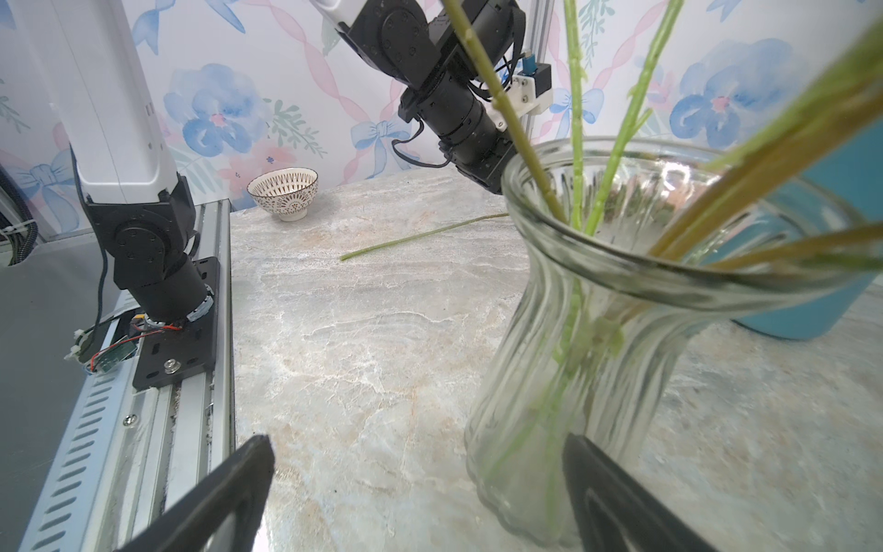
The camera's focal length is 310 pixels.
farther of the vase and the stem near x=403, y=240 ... stem
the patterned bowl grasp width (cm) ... 10.9
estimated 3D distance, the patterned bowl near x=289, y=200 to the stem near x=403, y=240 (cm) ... 18.9
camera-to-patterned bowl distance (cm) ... 49.1
